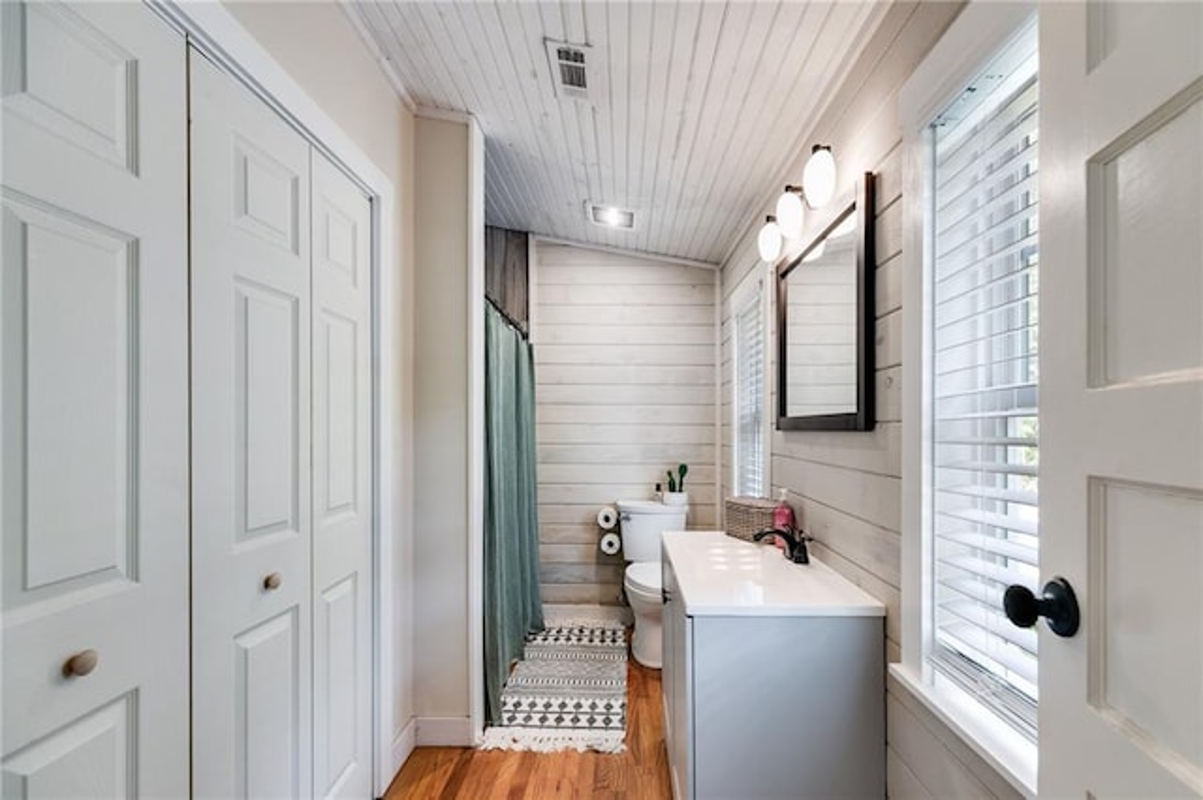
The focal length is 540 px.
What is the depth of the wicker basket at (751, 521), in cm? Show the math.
Edges: (724, 519), (773, 519)
Actual size ≈ 19.3 cm
Size in pixels = 773 - 724 = 49 px
Distance = focal length × actual size / size in pixels = 540 × 19.3 / 49 = 212.7 cm
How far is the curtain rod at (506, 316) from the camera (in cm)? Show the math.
Edges: (486, 293), (528, 338)
Actual size ≈ 31.8 cm
Size in pixels = √((528 - 486)² + (338 - 293)²) = 62 px
Distance = focal length × actual size / size in pixels = 540 × 31.8 / 62 = 277.0 cm
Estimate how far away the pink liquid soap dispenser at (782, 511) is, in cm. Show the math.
Edges: (784, 487), (784, 530)
Actual size ≈ 15.7 cm
Size in pixels = 530 - 487 = 43 px
Distance = focal length × actual size / size in pixels = 540 × 15.7 / 43 = 197.2 cm
